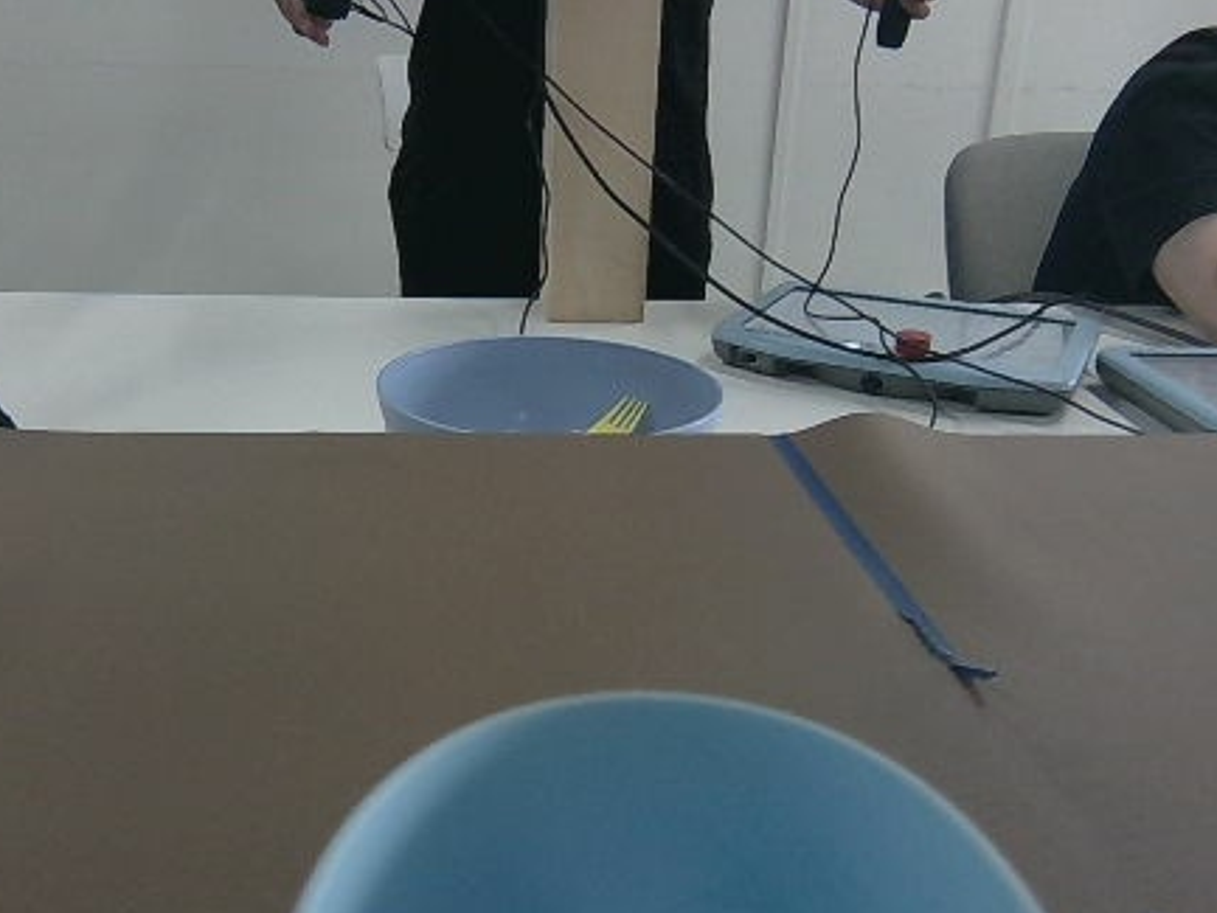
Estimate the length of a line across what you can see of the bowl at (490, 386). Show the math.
Actual span ≈ 19.6 cm
Opposite edges: (378, 386), (718, 386)
Span in pixels = 718 − 378 = 340 px
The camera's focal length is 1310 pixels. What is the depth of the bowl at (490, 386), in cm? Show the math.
Depth = focal length × actual span ÷ span in pixels = 1310 × 19.6 ÷ 340 = 75.5 cm
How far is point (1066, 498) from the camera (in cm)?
58.9
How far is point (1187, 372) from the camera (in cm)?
103.4
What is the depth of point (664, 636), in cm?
45.7
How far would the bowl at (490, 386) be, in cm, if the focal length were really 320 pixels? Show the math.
Depth = focal length × actual span ÷ span in pixels = 320 × 19.6 ÷ 340 = 18.4 cm
